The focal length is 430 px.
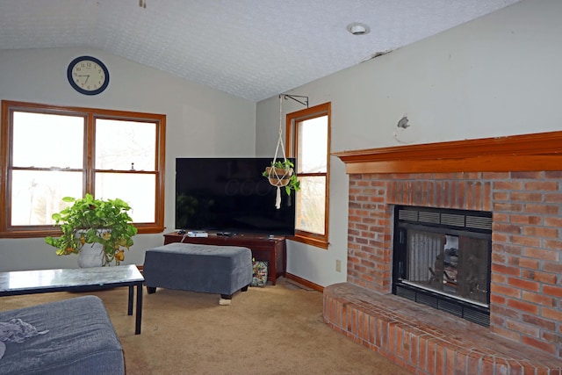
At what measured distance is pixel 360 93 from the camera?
3711 mm

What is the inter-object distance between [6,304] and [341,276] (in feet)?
9.41

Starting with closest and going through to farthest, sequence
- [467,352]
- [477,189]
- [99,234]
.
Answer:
[467,352], [477,189], [99,234]

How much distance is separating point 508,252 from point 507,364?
2.03 feet

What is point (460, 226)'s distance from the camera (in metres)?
2.81

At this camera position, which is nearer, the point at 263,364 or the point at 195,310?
the point at 263,364

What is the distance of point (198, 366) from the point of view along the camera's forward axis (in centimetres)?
252

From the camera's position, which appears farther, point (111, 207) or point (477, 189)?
point (111, 207)

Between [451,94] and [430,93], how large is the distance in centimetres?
19

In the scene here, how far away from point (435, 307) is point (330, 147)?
5.80 feet

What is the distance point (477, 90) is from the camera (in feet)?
8.79

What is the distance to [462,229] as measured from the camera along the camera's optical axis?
279cm

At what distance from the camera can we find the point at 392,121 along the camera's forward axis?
3354mm

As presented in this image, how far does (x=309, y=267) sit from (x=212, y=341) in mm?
1689

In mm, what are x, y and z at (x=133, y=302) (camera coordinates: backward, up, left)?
(-3457, -920, 1184)

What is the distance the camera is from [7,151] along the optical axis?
4375 mm

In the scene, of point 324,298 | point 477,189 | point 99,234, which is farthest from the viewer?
point 99,234

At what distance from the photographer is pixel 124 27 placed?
3971mm

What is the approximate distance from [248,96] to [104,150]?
1787 millimetres

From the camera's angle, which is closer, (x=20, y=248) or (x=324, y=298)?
(x=324, y=298)

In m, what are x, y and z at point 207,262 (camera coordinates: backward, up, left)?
(-3.79, -0.65, 0.64)

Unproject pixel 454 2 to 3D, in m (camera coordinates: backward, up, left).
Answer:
(-2.51, 1.08, -1.01)

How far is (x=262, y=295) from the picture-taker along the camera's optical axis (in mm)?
4074
